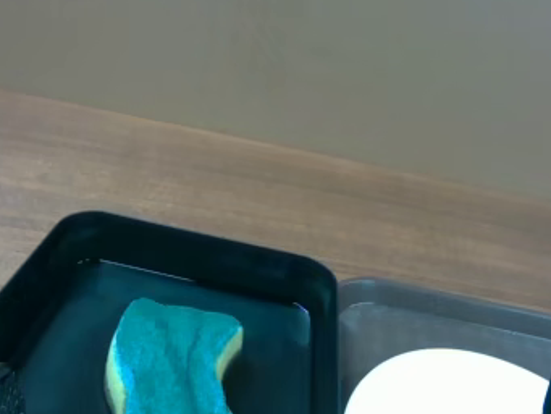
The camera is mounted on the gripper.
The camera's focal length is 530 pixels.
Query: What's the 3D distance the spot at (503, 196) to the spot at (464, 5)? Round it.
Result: I'd say 0.23 m.
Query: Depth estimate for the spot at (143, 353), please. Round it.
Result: About 0.27 m from the camera.
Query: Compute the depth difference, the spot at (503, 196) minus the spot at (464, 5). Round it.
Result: Estimated 0.10 m.
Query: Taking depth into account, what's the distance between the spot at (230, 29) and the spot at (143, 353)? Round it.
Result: roughly 0.38 m
